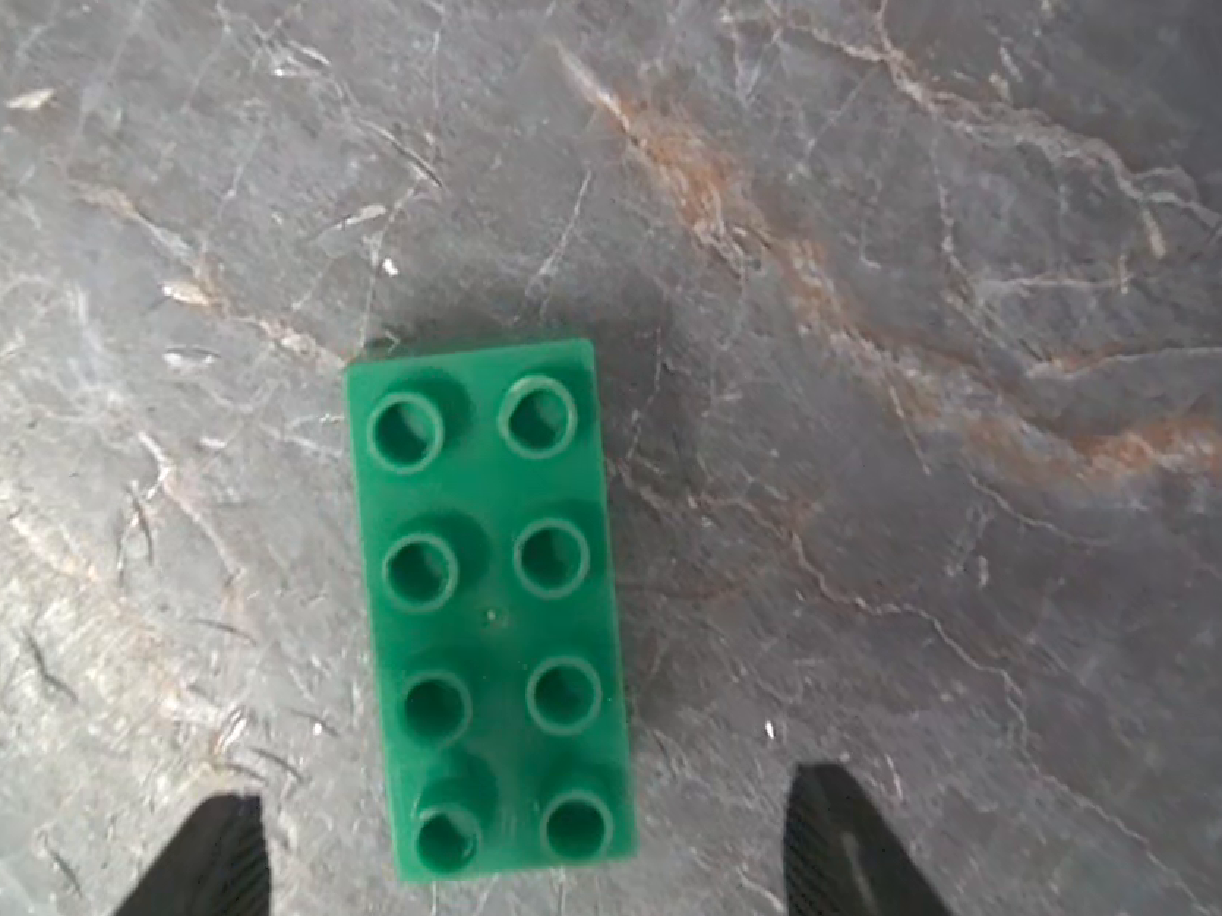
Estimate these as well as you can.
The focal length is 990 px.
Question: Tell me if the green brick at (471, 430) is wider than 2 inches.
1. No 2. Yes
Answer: 1

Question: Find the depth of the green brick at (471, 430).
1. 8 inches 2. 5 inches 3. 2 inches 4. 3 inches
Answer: 2

